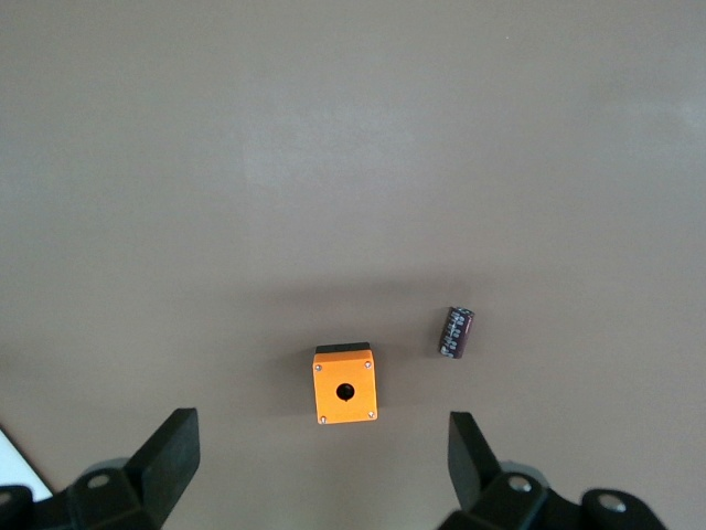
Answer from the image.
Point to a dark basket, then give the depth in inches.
not in this picture
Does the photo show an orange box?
yes
